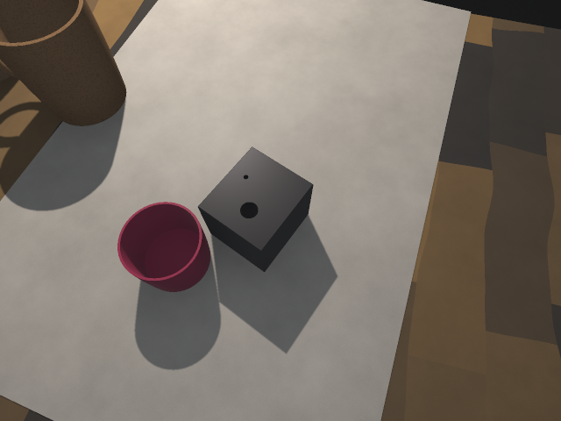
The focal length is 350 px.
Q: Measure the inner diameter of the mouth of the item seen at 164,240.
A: 62 mm
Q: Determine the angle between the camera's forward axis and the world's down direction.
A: 25°
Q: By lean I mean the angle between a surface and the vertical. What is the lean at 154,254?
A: 90°
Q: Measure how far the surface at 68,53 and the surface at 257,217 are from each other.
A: 225 mm
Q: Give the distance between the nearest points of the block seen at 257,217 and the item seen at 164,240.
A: 5 mm
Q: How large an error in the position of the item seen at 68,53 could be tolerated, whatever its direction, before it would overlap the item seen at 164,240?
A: 151 mm
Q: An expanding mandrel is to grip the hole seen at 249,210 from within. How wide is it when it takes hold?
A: 15 mm
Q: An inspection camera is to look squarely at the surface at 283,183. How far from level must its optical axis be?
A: 90°
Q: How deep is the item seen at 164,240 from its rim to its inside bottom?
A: 50 mm
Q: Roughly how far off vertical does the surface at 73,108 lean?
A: 4°
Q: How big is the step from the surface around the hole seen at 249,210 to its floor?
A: 12 mm
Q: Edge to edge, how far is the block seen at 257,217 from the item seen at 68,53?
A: 177 mm
